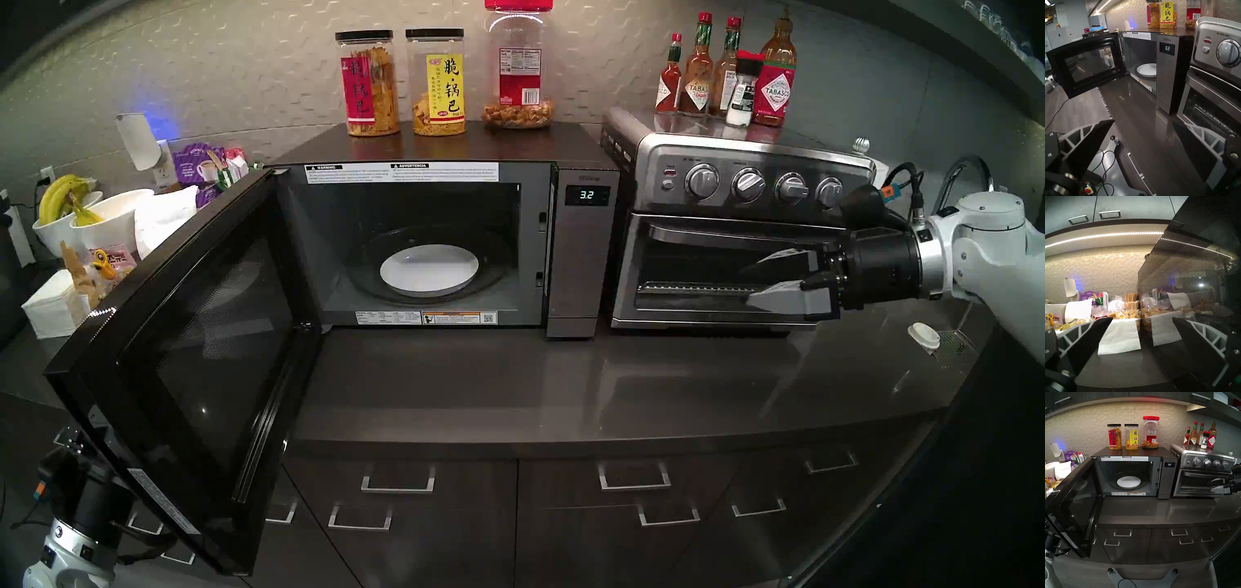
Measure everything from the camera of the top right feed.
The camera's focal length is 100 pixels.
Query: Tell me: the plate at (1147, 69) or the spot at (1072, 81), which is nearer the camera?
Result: the spot at (1072, 81)
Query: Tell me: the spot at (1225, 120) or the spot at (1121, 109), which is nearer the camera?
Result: the spot at (1225, 120)
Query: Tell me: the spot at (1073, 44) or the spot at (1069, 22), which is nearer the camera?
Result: the spot at (1073, 44)
